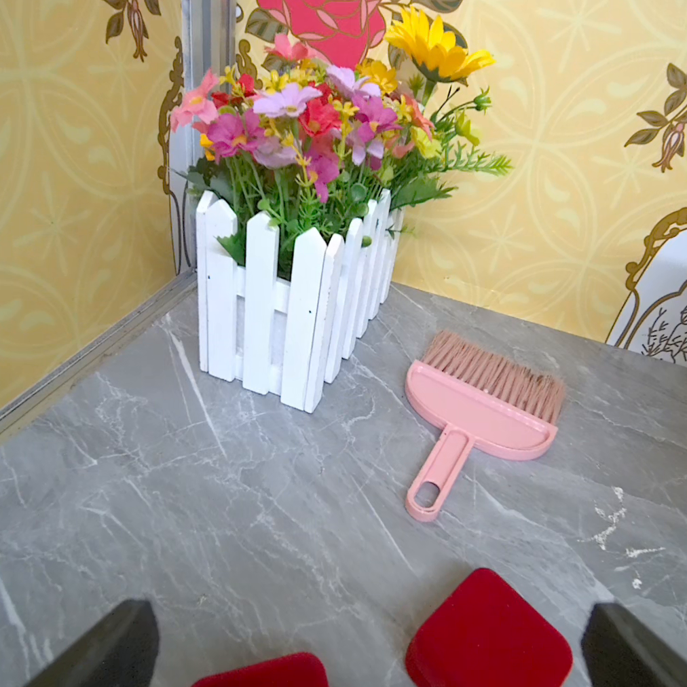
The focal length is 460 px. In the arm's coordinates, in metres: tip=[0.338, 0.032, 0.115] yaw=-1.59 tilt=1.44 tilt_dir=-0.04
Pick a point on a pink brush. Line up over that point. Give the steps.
Pink brush: at (496, 406)
Where the gripper would land: below the image
Gap right in the image: about 0.125 m
Gap up in the image: about 0.228 m
Image right, in the arm's axes = (cos(yaw), sin(yaw)) = (cos(-1.59), sin(-1.59)) = (-0.019, -1.000)
Image up, in the arm's axes = (-sin(yaw), cos(yaw)) = (1.000, -0.019)
Move = gap right * image right + gap up * image up = 0.125 * (-0.019, -1.000) + 0.228 * (1.000, -0.019) = (0.226, -0.129) m
Goal = tip + move = (0.338, 0.032) + (0.226, -0.129) = (0.564, -0.097) m
Distance to move = sqrt(0.226^2 + (-0.129)^2) = 0.260 m
Lined up before moving (within 0.02 m)? 0.260 >= 0.02, so no
